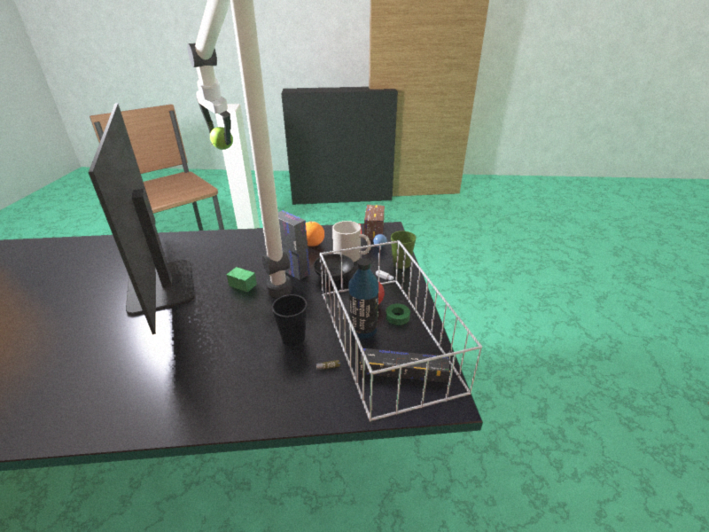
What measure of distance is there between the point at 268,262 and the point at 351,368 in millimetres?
353

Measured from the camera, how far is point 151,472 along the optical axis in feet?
4.37

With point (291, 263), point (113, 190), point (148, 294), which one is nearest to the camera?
point (113, 190)

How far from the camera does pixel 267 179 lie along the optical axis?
0.89 m

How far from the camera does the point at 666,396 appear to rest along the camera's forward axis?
1578 mm

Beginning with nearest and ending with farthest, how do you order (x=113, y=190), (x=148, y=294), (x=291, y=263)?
(x=113, y=190)
(x=148, y=294)
(x=291, y=263)

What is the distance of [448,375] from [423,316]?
189 mm

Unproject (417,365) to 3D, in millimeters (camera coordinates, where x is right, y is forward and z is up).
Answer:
(133, 823, -209)

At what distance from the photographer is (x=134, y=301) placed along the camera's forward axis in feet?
3.43

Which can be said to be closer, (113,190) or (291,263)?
(113,190)

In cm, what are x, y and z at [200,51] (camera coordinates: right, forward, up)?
(-36.6, 93.6, 50.9)

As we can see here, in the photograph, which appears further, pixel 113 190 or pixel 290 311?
pixel 290 311

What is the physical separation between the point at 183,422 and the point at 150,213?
54.0cm

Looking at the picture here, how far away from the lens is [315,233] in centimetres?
125.3

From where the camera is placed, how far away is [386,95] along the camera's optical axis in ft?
8.90

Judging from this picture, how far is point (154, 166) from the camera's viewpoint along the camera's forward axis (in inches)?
89.98

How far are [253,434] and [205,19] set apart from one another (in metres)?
0.85

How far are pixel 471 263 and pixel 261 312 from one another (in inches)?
65.90

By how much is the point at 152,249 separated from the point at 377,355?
2.119 feet

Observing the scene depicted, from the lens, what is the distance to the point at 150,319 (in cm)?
82.9

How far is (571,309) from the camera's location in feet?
6.65

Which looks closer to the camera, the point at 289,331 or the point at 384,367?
the point at 384,367

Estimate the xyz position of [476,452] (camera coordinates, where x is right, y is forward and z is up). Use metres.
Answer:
(0.429, 1.386, -0.657)
